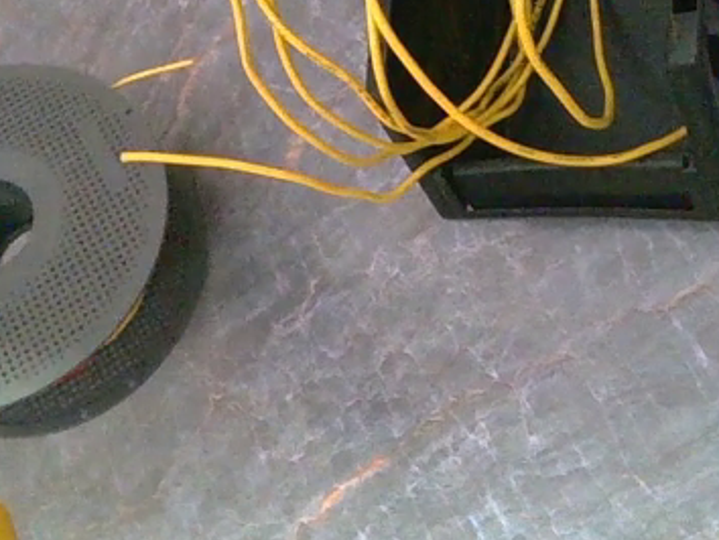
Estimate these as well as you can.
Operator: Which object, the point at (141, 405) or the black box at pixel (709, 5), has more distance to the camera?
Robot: point at (141, 405)
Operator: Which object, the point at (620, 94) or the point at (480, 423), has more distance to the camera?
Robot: point at (480, 423)
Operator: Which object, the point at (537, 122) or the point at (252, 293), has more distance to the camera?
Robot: point at (252, 293)
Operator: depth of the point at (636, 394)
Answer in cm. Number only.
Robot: 29.3
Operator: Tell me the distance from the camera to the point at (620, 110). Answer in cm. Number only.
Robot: 29.7
